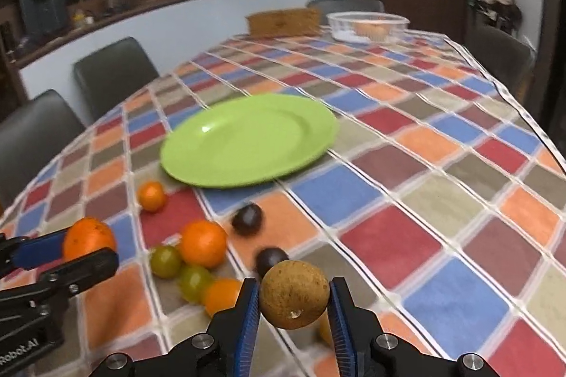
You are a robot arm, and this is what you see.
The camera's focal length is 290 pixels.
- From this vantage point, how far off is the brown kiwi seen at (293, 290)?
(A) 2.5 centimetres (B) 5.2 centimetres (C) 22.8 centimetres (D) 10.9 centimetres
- (D)
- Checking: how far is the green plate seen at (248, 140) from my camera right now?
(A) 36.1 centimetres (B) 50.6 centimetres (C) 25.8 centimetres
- (A)
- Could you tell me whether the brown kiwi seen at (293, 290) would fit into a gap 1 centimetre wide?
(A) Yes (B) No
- (B)
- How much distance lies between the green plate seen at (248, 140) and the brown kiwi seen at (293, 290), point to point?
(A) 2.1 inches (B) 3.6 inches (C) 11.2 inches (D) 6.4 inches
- (C)
